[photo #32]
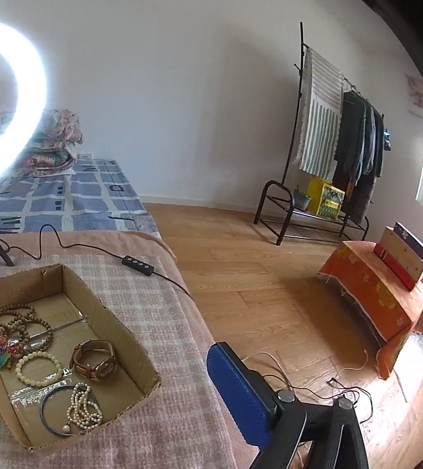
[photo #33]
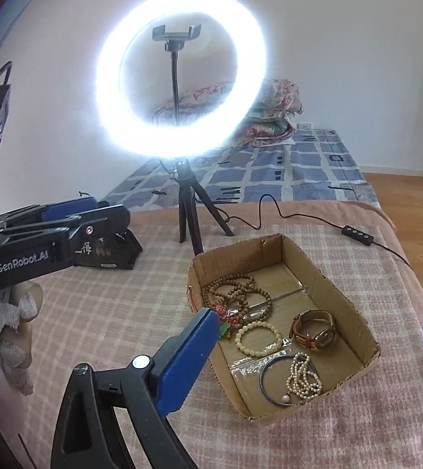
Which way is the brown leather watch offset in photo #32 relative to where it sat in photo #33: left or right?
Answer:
Left
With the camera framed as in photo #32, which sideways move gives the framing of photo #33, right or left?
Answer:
Left
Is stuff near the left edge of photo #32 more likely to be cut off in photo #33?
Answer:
No
